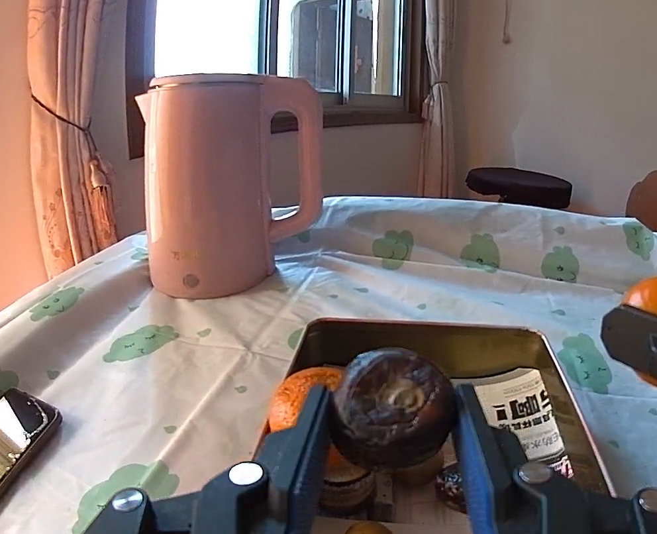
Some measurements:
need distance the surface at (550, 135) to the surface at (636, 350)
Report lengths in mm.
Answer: 2578mm
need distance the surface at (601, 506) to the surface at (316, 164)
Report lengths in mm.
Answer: 384mm
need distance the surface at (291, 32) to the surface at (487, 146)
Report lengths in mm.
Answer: 1533mm
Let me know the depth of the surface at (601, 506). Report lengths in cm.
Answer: 5.8cm
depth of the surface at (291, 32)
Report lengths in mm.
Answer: 1491mm
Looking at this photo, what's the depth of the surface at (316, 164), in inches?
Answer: 15.9in
